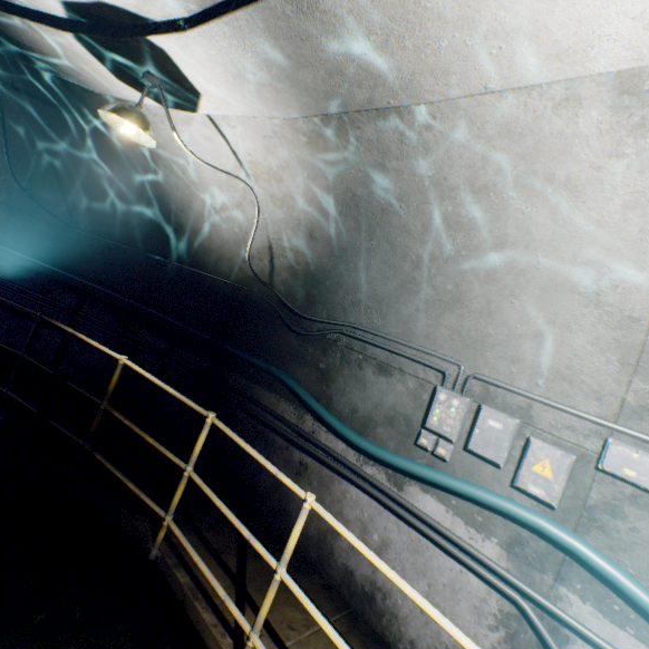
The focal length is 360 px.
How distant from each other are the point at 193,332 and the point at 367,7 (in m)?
4.25

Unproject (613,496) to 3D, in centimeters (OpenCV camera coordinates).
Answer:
(197, 117, 248)

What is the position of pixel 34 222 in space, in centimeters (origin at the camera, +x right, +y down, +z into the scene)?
(-448, -157, 541)

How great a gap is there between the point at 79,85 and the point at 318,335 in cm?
377

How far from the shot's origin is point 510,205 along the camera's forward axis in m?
2.42

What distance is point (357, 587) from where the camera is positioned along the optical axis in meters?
3.45

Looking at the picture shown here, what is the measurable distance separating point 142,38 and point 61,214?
155 inches

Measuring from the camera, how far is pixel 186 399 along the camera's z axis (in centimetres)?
328

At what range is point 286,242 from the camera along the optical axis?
4.19m

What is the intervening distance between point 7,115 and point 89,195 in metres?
1.33

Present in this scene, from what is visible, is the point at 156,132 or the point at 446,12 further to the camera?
the point at 156,132

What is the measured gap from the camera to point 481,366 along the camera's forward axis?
3092mm

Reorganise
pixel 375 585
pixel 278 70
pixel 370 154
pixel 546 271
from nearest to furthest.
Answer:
pixel 278 70 → pixel 546 271 → pixel 370 154 → pixel 375 585

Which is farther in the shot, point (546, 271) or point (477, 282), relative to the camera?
point (477, 282)

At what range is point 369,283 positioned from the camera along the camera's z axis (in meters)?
3.71

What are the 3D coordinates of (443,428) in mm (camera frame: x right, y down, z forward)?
(1039, 913, 3154)

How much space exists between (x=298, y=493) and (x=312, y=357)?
6.61ft

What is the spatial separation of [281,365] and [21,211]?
4.76 metres

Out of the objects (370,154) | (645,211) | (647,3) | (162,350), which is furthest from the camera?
(162,350)

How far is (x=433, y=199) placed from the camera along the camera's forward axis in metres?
2.78

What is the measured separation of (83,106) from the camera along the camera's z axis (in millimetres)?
4249

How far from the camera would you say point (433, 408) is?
10.6ft
